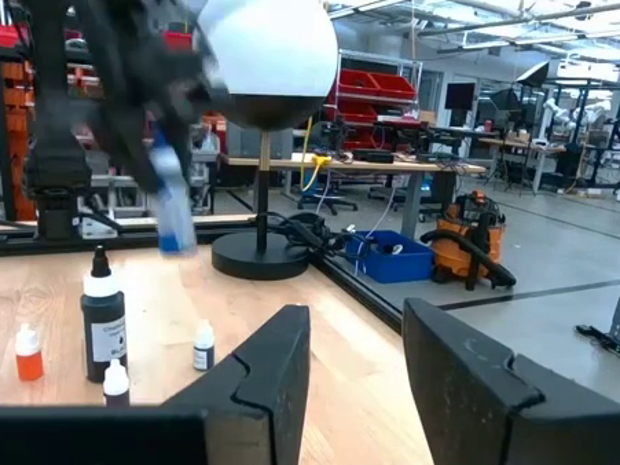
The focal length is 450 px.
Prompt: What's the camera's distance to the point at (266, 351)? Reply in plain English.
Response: 0.07 metres or so.

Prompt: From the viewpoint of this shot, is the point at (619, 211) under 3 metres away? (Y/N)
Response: N

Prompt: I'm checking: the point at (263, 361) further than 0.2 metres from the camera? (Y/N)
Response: N

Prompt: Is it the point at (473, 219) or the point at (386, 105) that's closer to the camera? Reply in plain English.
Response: The point at (473, 219) is nearer.

